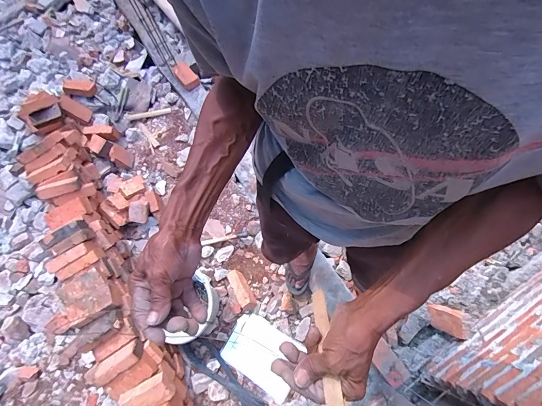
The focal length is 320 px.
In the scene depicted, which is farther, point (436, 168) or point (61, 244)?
point (61, 244)

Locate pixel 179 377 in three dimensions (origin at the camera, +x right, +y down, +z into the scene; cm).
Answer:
(-34.3, 65.2, 117.7)

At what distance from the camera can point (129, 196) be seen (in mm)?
1462

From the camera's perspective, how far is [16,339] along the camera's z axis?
1315mm

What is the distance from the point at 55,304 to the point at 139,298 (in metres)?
1.29

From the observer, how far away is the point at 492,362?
0.85 m

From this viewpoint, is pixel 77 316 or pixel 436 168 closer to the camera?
pixel 436 168

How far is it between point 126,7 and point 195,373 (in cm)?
203.3

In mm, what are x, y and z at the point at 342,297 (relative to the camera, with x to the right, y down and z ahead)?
(290, 382, 1273)

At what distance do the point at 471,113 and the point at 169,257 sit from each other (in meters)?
0.34

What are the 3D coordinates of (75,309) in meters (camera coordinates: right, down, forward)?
(-0.652, 0.357, 1.054)

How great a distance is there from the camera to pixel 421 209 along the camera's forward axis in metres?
0.32

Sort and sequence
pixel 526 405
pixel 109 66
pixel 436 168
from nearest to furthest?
pixel 436 168 → pixel 526 405 → pixel 109 66

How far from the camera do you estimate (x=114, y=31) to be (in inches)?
73.19

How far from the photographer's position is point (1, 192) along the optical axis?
1.59 meters

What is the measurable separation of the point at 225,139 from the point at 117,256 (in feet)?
3.47

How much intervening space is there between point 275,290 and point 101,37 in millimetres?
1758

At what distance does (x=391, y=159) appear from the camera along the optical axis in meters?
0.27

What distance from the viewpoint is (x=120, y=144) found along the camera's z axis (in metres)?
1.60

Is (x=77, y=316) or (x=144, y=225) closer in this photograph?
(x=77, y=316)

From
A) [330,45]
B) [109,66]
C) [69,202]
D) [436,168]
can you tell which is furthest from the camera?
[109,66]

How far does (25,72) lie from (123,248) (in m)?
1.26

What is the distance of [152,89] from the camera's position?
1729 mm
